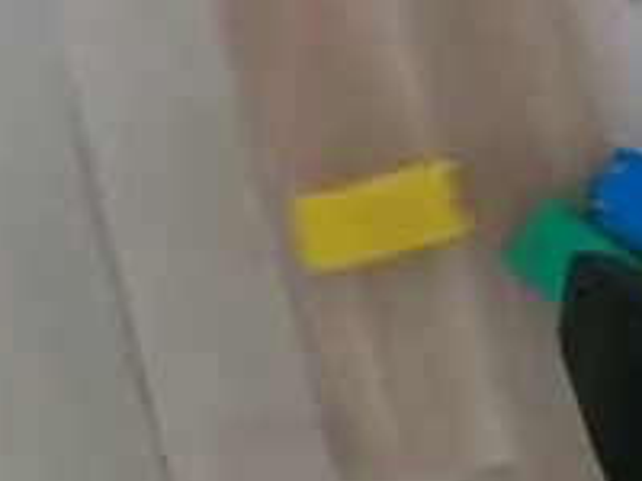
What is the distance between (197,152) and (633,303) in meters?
0.175

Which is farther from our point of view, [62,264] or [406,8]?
[62,264]

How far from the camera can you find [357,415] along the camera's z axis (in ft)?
0.875

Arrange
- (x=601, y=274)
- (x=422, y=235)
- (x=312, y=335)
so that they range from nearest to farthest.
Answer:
(x=601, y=274) < (x=422, y=235) < (x=312, y=335)

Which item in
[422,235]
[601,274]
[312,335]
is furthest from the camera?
[312,335]

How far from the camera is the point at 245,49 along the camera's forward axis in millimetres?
254

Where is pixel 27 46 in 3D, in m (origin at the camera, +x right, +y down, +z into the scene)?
(-0.077, -0.051, 0.265)

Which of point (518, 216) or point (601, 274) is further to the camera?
point (518, 216)

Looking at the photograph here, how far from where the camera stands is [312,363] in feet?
0.874

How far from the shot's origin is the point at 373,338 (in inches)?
10.32

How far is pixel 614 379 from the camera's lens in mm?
104

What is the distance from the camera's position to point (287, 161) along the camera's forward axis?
0.257 meters

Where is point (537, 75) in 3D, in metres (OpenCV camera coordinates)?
(0.048, -0.038, 0.242)

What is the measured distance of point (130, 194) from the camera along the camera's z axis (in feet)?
0.877

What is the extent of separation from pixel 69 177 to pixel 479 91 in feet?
0.351

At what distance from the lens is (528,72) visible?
242 millimetres

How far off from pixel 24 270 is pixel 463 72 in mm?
127

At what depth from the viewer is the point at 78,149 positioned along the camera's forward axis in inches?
10.54

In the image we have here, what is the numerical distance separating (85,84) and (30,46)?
0.019 meters

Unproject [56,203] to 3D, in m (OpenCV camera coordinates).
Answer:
(-0.071, -0.010, 0.272)

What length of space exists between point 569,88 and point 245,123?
0.249 ft

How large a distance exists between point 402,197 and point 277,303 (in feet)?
0.155
